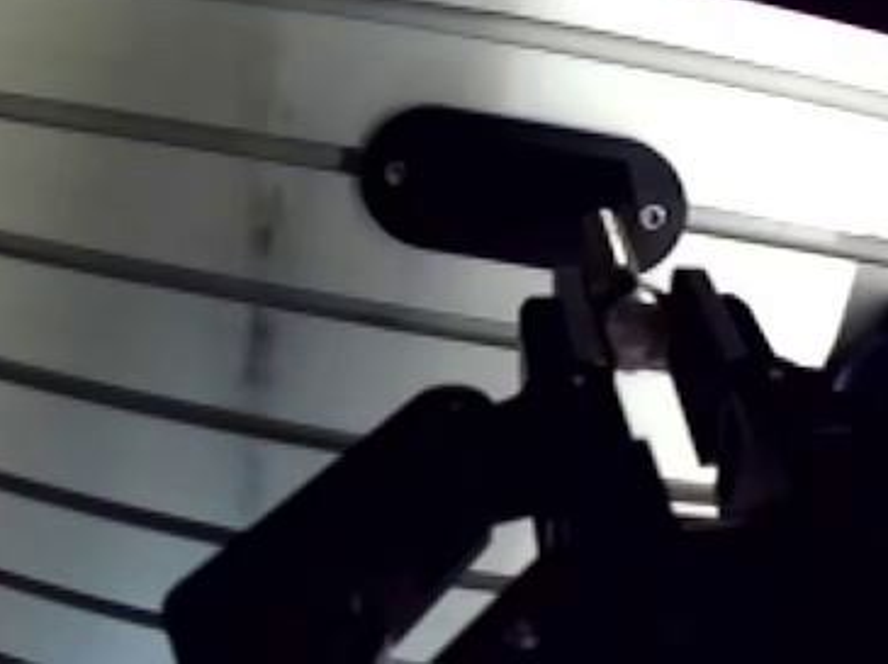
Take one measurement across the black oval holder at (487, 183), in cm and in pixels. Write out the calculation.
True size ≈ 4.5 cm
Edge pixels: (506, 260), (529, 119)
Size in pixels = √((529 - 506)² + (260 - 119)²) = 143 px
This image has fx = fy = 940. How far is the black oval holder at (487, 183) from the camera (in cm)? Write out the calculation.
Depth = focal length × true size / size in pixels = 940 × 4.5 / 143 = 29.6 cm
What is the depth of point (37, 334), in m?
0.315
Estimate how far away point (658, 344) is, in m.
0.171
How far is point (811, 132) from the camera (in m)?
0.297
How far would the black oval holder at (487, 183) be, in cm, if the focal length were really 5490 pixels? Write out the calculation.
Depth = focal length × true size / size in pixels = 5490 × 4.5 / 143 = 172.8 cm
